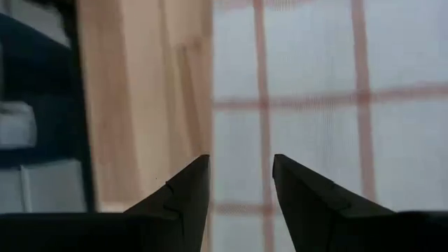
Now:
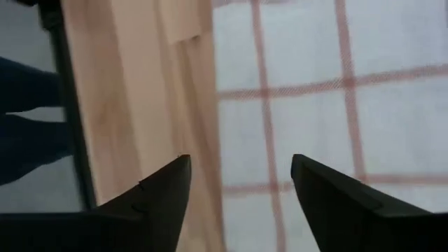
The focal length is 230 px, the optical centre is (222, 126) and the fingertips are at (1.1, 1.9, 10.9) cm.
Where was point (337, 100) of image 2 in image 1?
[347, 113]
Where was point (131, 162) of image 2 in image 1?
[130, 171]
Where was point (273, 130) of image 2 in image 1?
[271, 142]
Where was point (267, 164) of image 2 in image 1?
[261, 180]
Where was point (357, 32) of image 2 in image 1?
[376, 39]
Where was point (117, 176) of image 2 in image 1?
[117, 185]
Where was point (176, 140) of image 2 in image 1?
[172, 153]
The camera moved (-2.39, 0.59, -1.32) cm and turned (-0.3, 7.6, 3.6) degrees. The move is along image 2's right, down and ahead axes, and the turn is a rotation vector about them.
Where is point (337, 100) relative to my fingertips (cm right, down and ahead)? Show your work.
Match in image 1: (347, 113)
Lens distortion: small
Corrected for the turn = (347, 113) rotated by (0.3, -7.6, -3.6) degrees = (309, 106)
Disparity in x = 309 - 337 = -28 px
Pixels from centre = 309 - 222 = 87 px
Depth = (focal length · move right - pixels from centre · move ahead) / disparity = (230 · (-2.39) - 87 · (-1.32)) / (-28) = (-549.7 - (-114.84)) / (-28) = -434.86 / (-28) = 15.5 cm
Right of the camera = (x - centre x) · depth / focal length = (337 - 222) · 15.5 / 230 = 7.8 cm
Down from the camera = (y - centre y) · depth / focal length = (100 - 126) · 15.5 / 230 = -1.8 cm
From the fingertips = (right, down, depth) - fingertips = (7.8, -1.8, 15.5) - (1.1, 1.9, 10.9) = (6.7, -3.7, 4.6) cm
Would the fingertips close on that exact spot? no
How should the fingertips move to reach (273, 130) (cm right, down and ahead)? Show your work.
Match in image 1: (271, 142)
Lens distortion: small
Corrected for the turn = (271, 142) rotated by (0.3, -7.6, -3.6) degrees = (241, 138)
Disparity in x = 241 - 273 = -32 px
Pixels from centre = 241 - 222 = 19 px
Depth = (focal length · move right - pixels from centre · move ahead) / disparity = (230 · (-2.39) - 19 · (-1.32)) / (-32) = (-549.7 - (-25.08)) / (-32) = -524.62 / (-32) = 16.4 cm
Right of the camera = (x - centre x) · depth / focal length = (273 - 222) · 16.4 / 230 = 3.6 cm
Down from the camera = (y - centre y) · depth / focal length = (130 - 126) · 16.4 / 230 = 0.3 cm
From the fingertips = (right, down, depth) - fingertips = (3.6, 0.3, 16.4) - (1.1, 1.9, 10.9) = (2.5, -1.6, 5.5) cm
Would the fingertips close on that exact spot? no
